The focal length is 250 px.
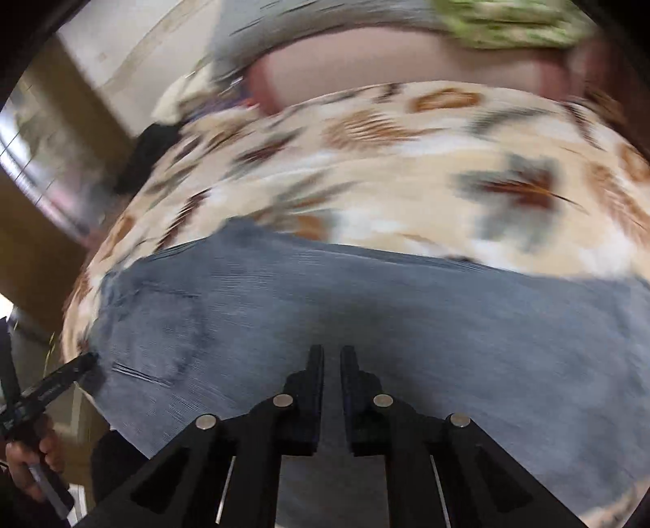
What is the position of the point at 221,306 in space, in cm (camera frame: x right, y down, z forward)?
(-9.5, 1.8, 20.4)

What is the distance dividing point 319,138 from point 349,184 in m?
0.14

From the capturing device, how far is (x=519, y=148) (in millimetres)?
199

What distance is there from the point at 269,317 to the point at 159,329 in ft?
0.41

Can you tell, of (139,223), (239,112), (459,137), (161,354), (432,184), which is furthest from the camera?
(239,112)

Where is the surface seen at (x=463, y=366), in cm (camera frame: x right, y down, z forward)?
(7.7, 4.6, 12.3)

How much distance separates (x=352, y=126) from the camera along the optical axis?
319mm

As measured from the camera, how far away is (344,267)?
185mm

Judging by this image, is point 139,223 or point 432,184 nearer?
point 432,184

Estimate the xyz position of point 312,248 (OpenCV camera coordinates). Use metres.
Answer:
(-0.014, -0.031, 0.205)

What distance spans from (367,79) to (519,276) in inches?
20.35

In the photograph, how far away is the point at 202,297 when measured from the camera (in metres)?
0.22

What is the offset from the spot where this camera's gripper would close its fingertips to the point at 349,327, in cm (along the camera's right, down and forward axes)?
(1.2, -1.0, 3.0)

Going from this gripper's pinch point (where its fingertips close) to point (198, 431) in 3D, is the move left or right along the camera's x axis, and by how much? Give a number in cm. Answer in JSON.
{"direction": "left", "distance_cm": 3.9}

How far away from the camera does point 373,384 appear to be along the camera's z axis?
0.287 ft

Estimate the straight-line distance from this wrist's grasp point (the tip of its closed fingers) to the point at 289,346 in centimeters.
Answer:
4.6

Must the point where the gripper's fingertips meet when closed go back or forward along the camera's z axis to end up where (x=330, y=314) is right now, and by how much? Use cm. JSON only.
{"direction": "forward", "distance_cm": 4.0}

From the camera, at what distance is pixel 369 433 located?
65 millimetres

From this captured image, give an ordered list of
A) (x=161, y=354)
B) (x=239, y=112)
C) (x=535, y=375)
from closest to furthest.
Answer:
(x=535, y=375)
(x=161, y=354)
(x=239, y=112)

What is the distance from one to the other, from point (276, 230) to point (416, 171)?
0.16 m

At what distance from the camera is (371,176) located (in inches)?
9.69

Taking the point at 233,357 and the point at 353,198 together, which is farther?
the point at 353,198

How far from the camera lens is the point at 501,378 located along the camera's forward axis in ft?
0.36

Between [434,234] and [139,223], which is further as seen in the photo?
[139,223]

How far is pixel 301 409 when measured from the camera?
0.07 m

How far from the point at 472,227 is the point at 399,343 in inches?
4.70

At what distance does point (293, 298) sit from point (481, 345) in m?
0.13
